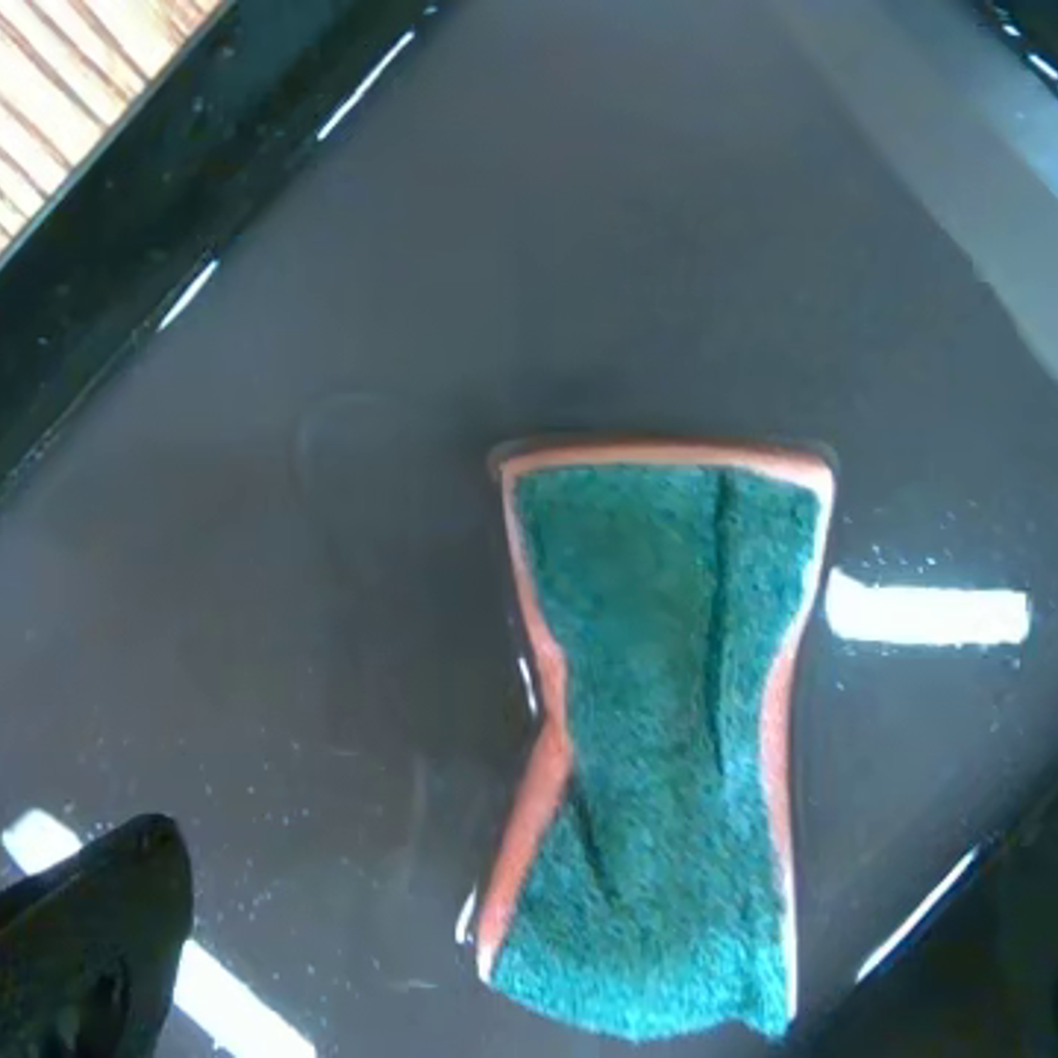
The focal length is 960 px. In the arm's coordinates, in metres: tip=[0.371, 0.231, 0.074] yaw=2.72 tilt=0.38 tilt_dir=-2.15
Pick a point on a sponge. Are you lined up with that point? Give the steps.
Sponge: pixel (665, 530)
Where the gripper would land: (570, 724)
Error right in the picture ≈ 0.013 m
Error up in the picture ≈ 0.031 m
Picture right, in the arm's axes = (cos(yaw), sin(yaw)) = (cos(2.72), sin(2.72)) = (-0.912, 0.409)
Picture up, in the arm's axes = (-sin(yaw), cos(yaw)) = (-0.409, -0.912)
Move = error right × picture right + error up × picture up = 0.013 × (-0.912, 0.409) + 0.031 × (-0.409, -0.912) = (-0.025, -0.023) m
Target = tip + move = (0.371, 0.231) + (-0.025, -0.023) = (0.346, 0.208) m
Distance to move = √((-0.025)² + (-0.023)²) = 0.034 m
Lined up (within 0.02 m)? 0.034 ≥ 0.02, so no
